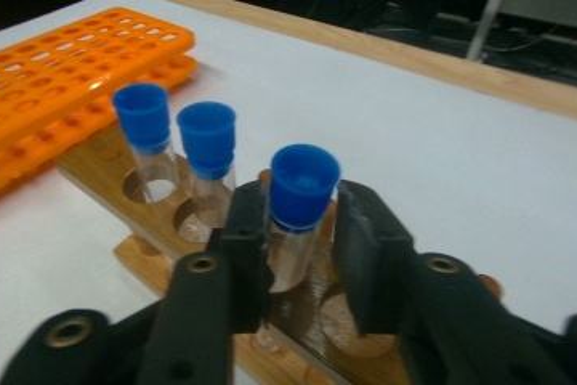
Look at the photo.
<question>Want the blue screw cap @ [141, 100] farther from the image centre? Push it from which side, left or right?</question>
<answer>Right.</answer>
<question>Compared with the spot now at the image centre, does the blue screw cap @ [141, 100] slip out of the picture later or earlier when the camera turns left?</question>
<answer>Later.</answer>
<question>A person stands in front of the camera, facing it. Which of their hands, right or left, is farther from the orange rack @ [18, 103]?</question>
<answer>Left.</answer>
